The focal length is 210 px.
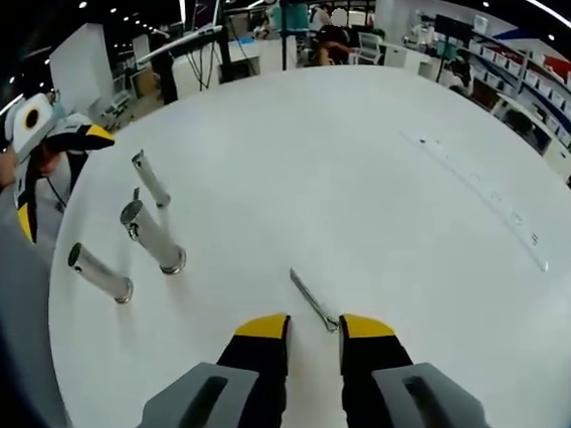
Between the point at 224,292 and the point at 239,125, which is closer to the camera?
the point at 224,292

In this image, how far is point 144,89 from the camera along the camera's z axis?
332.9 centimetres

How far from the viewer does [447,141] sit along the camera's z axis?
0.862ft

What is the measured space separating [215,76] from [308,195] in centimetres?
211.3

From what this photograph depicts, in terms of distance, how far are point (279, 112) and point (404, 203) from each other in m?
0.244

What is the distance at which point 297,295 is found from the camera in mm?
136

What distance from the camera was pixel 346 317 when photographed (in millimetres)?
100

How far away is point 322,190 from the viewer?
19.8 centimetres

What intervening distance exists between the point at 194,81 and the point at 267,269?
7.062 ft

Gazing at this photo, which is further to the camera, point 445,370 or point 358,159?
point 358,159

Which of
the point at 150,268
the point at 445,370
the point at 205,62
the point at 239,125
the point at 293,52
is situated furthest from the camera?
the point at 293,52

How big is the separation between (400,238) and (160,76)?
3.874 meters

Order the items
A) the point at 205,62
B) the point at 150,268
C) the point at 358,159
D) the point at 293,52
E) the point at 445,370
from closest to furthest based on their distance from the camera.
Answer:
1. the point at 445,370
2. the point at 150,268
3. the point at 358,159
4. the point at 205,62
5. the point at 293,52

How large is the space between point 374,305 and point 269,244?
0.295 ft

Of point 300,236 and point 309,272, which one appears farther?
point 300,236

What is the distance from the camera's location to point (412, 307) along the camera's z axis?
120mm

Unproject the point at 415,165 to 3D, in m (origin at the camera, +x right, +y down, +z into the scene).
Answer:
(0.156, -0.061, 0.219)

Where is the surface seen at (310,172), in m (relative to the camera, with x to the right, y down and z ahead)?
(0.025, -0.043, 0.216)

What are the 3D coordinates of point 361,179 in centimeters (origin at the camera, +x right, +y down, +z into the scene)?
(7.7, -3.6, 20.5)

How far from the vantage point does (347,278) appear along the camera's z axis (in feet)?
0.462

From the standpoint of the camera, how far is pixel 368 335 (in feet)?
0.257

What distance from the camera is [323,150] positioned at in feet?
0.790

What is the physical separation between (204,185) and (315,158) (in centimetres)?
12.4
